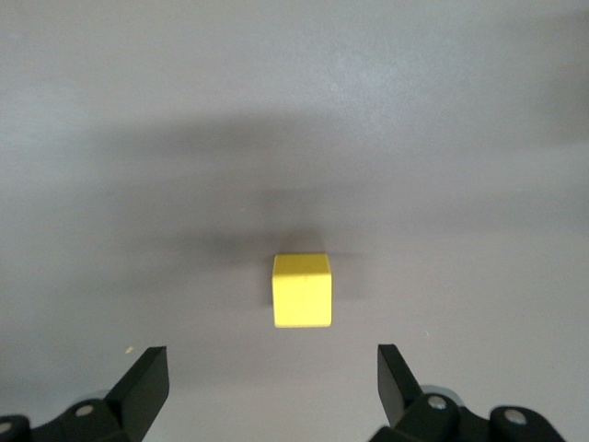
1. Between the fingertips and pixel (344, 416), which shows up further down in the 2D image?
pixel (344, 416)
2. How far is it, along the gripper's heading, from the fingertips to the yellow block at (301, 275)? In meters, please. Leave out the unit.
0.14
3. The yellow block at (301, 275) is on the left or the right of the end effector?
right
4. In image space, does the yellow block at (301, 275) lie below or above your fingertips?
above
